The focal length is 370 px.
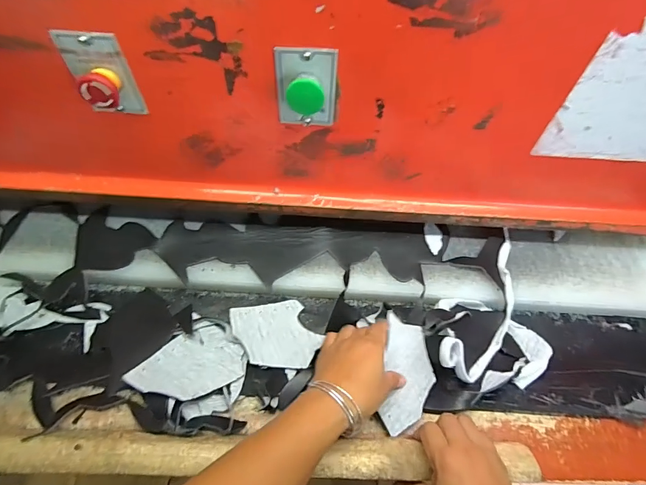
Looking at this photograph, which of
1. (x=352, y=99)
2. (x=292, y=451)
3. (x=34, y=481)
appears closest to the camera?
(x=292, y=451)

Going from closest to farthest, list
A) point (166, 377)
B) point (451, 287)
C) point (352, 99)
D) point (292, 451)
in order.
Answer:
point (292, 451) → point (352, 99) → point (166, 377) → point (451, 287)

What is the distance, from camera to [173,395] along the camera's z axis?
1.413 feet

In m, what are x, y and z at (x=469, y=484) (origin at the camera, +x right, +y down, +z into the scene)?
(0.138, 0.226, 0.346)

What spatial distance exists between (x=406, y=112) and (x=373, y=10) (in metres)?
0.12

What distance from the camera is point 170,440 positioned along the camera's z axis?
0.41 m

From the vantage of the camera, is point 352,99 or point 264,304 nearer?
point 352,99

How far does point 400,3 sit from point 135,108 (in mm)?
301

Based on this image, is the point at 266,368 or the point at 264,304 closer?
the point at 266,368

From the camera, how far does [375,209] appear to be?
0.52m

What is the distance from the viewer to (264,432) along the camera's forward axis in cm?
35.0

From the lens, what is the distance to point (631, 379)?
0.48m

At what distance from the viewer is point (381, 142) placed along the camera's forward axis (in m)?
0.44

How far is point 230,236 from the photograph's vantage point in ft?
1.85

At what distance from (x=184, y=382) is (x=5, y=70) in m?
0.50

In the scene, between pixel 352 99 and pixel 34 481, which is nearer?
pixel 352 99

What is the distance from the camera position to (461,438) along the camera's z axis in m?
0.38

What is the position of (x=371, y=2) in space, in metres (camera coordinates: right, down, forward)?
(0.042, -0.206, 0.312)

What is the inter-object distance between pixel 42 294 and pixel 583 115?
2.396 ft

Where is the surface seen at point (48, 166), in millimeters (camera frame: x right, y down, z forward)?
(-479, -133, 651)

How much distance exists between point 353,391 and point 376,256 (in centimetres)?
22.2

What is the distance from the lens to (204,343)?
502mm

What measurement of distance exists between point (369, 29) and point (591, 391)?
510mm
